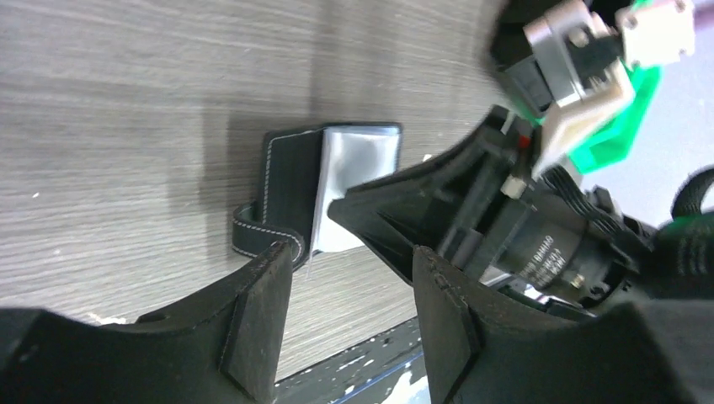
Query: Estimate the distance between the camera and the spot at (426,118). (Unit: millimeters) Reply in plain English.
Result: The picture puts the spot at (426,118) at a depth of 337 millimetres.
Query: How far is the spot at (193,305) from me, looking through this camera in millimeters? Reply in plain English.
Result: The camera depth at the spot at (193,305) is 83 millimetres.
Query: I'd like the distance from the camera to the spot at (73,38). (Unit: millimeters) Reply in plain English.
Result: From the viewpoint of this photo, the spot at (73,38) is 159 millimetres away.
Query: what depth is the spot at (322,124) at
(Unit: millimeters) Reply in plain English.
Result: The distance from the camera to the spot at (322,124) is 261 millimetres.
Query: Between the spot at (322,124) and the spot at (193,305), what's the distance in millimeters? Reply in plain English.
Result: The spot at (193,305) lies at a distance from the spot at (322,124) of about 196 millimetres.
